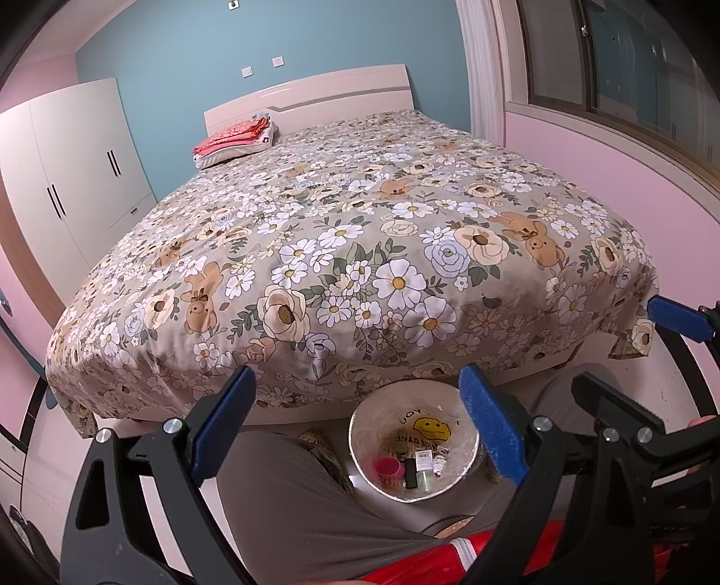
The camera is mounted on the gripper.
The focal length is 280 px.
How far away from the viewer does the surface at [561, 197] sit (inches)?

19 inches

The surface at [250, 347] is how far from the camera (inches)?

16 inches

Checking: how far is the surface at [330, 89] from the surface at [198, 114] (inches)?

47 inches

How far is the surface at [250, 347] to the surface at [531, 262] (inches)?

18 inches

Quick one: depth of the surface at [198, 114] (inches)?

69 inches

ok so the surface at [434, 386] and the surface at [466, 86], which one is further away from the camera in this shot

the surface at [466, 86]

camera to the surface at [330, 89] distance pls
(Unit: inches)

70 inches

